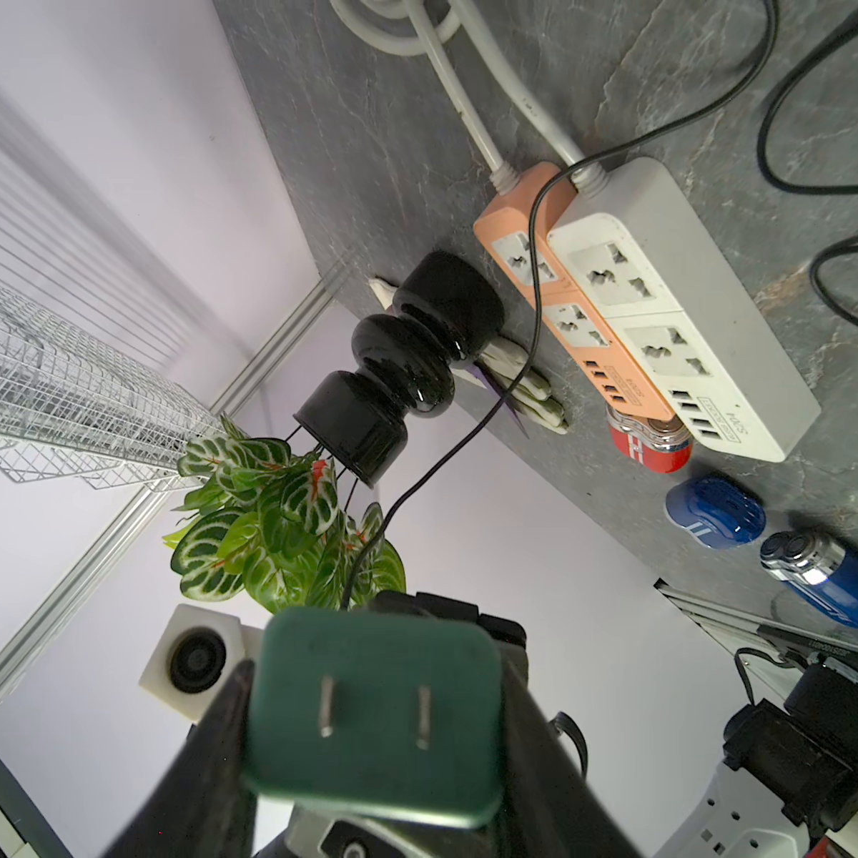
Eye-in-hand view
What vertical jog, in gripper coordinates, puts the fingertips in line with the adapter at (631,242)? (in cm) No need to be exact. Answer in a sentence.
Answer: Move the gripper 6cm up.
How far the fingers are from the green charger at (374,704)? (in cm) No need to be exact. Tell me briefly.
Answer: 2cm, roughly.
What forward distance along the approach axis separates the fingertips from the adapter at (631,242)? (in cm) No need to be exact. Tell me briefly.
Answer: About 15cm.
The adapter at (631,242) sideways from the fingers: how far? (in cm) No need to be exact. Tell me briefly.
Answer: Looks like 11cm right.
